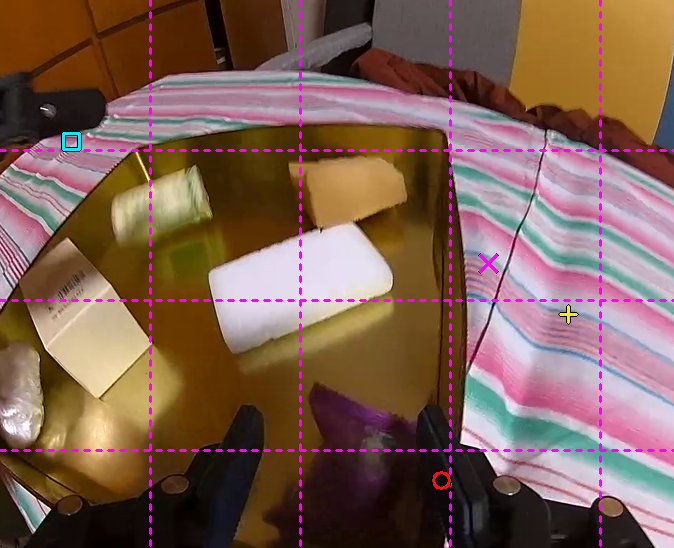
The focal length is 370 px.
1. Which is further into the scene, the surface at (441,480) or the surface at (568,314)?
surface at (568,314)
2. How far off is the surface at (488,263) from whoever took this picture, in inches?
8.6
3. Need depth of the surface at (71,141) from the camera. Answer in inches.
20.4
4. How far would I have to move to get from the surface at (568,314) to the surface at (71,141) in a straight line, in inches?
29.8
